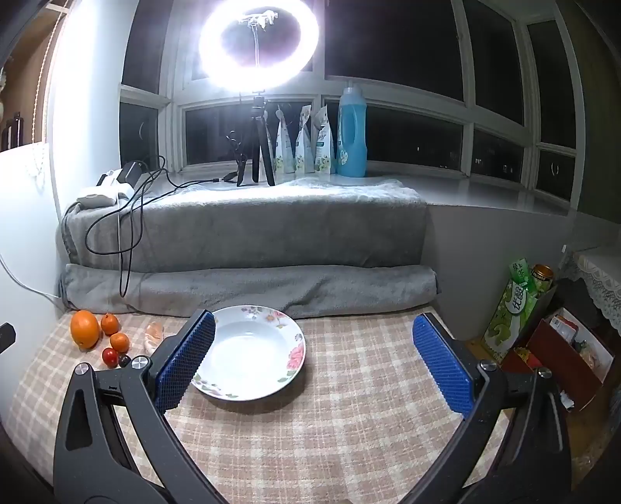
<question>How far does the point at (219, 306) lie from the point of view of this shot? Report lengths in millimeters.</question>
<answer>380 millimeters.</answer>
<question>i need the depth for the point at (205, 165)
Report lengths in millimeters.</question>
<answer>1043 millimeters.</answer>
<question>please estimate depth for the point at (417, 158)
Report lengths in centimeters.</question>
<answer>113.7 centimeters.</answer>
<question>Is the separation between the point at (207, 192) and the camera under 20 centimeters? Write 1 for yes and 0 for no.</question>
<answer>0</answer>
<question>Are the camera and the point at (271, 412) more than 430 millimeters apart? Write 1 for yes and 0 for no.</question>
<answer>0</answer>
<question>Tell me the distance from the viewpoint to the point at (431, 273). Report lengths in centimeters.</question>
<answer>39.9 centimeters.</answer>
